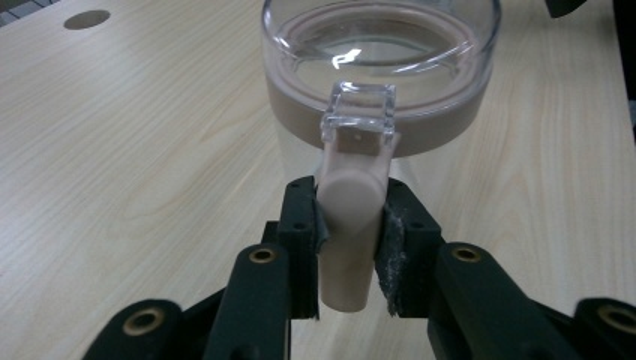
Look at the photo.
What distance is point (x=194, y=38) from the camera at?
around 324 mm
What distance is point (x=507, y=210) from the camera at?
around 177 mm
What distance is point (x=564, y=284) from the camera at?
around 149 mm
